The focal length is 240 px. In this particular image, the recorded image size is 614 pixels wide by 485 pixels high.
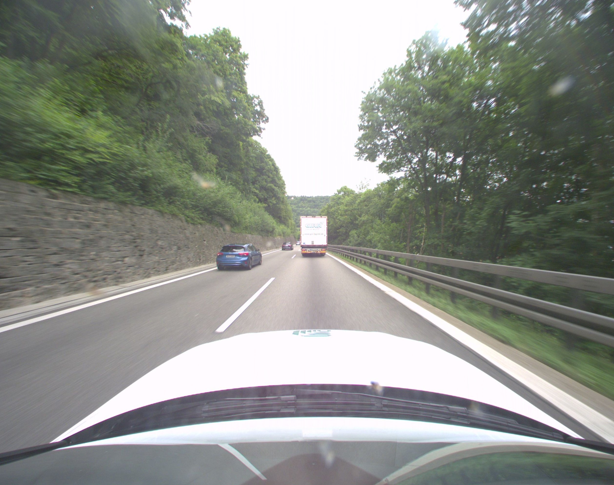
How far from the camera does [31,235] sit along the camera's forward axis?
6010mm

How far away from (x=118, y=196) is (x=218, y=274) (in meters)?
5.06

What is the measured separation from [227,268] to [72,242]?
5403 mm

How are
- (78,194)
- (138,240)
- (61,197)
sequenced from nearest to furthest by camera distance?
(61,197) < (78,194) < (138,240)

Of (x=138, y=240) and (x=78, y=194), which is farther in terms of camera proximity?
(x=138, y=240)

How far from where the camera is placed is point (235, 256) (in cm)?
1144

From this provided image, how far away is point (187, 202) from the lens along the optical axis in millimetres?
15008

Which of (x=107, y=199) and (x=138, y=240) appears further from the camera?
(x=138, y=240)

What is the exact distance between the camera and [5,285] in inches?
207

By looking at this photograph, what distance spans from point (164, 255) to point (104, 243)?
3016 millimetres

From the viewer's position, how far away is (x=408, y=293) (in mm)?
7096

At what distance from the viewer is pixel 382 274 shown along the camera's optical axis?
10726mm

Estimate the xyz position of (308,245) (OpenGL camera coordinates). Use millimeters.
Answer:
(132, -274, -21796)

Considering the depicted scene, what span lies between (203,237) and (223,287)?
354 inches

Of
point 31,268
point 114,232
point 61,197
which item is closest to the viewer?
point 31,268

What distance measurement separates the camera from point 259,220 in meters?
34.7

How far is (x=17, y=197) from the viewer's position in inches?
234

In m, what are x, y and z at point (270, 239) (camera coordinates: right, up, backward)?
(-6.75, 0.55, -43.79)

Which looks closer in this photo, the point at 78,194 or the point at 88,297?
the point at 88,297

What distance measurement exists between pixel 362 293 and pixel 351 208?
151ft

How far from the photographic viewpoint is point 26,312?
5279 millimetres

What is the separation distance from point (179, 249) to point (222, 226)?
805cm

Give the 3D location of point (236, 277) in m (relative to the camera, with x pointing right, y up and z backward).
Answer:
(-3.12, -1.52, -10.51)
